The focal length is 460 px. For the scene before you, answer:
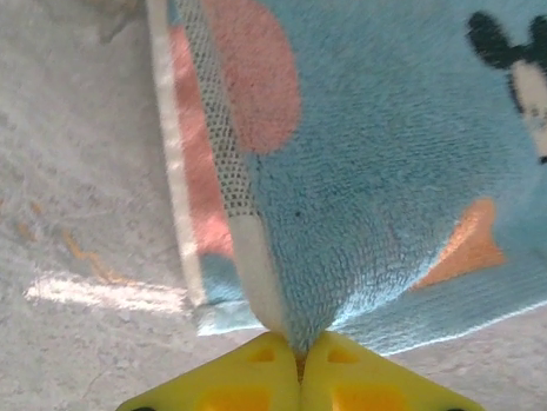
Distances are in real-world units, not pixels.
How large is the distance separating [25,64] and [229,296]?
0.363ft

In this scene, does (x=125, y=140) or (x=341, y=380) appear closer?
(x=341, y=380)

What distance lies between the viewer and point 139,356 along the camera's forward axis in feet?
0.623

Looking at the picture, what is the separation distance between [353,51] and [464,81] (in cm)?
4.9

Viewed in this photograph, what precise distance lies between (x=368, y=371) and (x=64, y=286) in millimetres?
138

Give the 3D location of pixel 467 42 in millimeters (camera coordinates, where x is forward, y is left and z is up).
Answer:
(181, -79, 66)

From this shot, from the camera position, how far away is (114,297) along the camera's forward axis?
7.12 inches

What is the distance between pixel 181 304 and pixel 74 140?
0.075 metres

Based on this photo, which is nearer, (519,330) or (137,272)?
(137,272)

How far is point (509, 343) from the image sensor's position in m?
0.236

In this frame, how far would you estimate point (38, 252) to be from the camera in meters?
0.170

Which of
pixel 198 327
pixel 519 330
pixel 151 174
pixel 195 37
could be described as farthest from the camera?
pixel 519 330

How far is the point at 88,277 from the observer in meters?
0.177

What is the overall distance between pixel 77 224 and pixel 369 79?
120 millimetres

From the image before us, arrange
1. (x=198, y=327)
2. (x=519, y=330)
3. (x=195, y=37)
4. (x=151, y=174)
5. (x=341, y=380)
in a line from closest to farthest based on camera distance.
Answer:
(x=341, y=380) < (x=195, y=37) < (x=151, y=174) < (x=198, y=327) < (x=519, y=330)

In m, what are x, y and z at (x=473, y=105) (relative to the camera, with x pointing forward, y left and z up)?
(0.180, -0.080, 0.040)

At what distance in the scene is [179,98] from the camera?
0.164 metres

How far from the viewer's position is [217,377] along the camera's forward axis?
74 mm

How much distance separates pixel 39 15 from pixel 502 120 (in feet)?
0.573

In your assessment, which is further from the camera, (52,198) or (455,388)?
(455,388)

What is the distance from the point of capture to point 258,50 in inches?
6.20

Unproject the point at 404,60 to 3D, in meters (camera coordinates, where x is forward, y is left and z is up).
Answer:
(0.175, -0.051, 0.056)

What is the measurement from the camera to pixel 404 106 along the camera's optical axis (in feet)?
0.562
